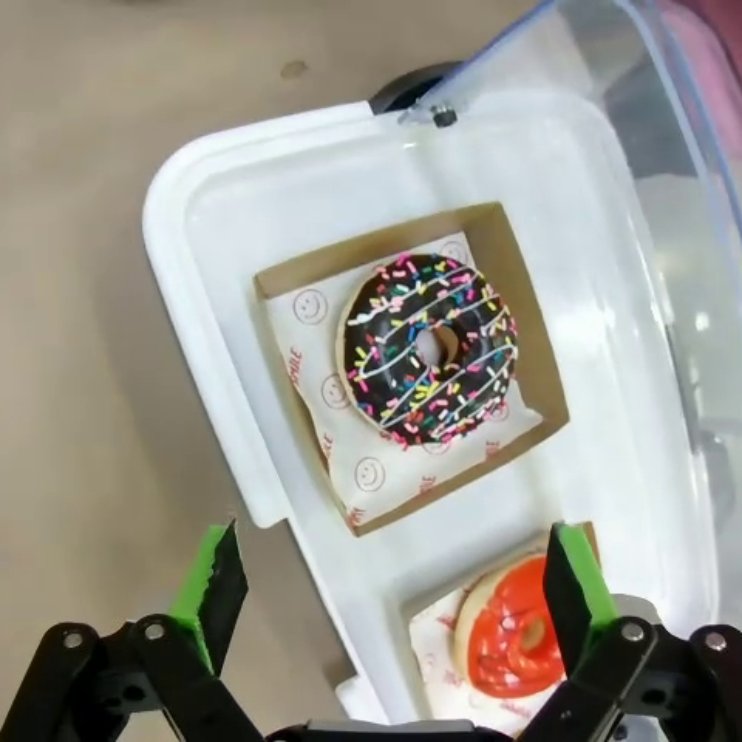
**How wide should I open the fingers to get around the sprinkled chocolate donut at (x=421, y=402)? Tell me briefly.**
I'd say 8.8 centimetres.

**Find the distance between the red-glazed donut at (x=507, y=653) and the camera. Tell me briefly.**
About 28.8 centimetres.

